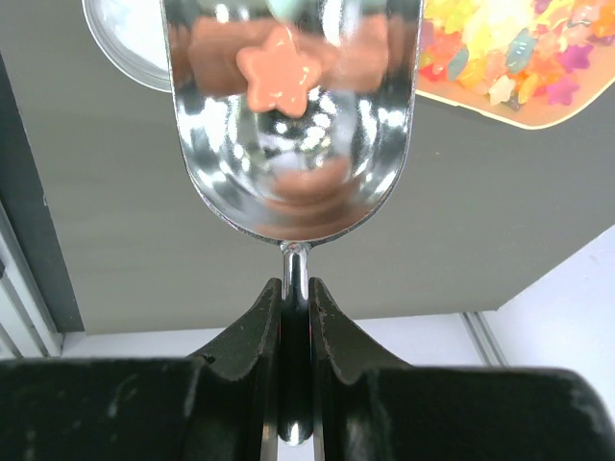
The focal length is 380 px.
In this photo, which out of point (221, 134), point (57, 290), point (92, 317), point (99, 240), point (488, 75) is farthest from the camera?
point (92, 317)

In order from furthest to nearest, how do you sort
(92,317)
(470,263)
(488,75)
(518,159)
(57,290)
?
1. (470,263)
2. (92,317)
3. (57,290)
4. (518,159)
5. (488,75)

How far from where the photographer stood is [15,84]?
0.742 ft

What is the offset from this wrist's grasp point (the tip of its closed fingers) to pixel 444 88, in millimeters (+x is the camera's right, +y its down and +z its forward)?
(98, -120, 109)

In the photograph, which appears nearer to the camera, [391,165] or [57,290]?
[391,165]

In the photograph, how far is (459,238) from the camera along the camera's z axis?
483mm

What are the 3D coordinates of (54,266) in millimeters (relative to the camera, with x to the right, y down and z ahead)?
(-261, 34, 384)

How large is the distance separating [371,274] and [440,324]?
1.009 feet

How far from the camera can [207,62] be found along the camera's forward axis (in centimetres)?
9.3

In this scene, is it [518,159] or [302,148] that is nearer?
[302,148]

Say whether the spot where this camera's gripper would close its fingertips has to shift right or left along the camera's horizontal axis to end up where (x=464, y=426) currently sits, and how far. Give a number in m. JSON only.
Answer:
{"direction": "right", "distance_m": 0.017}

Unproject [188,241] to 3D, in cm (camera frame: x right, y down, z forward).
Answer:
(-11.9, 0.8, 37.8)

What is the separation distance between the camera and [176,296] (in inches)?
17.90

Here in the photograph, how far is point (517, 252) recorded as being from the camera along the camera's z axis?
1.797ft

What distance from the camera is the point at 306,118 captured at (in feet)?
0.326

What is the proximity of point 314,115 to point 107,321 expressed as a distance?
1.543ft

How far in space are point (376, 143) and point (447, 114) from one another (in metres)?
0.244

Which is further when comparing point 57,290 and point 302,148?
point 57,290

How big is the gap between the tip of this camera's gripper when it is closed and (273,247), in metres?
0.268

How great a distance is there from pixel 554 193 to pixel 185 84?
1.565 ft

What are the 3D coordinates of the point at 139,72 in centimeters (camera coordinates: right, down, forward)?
(-10.2, -9.8, 22.8)

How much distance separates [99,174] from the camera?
11.42 inches

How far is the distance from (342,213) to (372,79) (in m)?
0.038

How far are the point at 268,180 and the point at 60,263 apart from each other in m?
0.369

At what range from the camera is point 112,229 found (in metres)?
0.341

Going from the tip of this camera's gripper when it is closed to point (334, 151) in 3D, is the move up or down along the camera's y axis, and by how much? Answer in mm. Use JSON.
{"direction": "up", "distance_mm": 43}

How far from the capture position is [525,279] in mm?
638
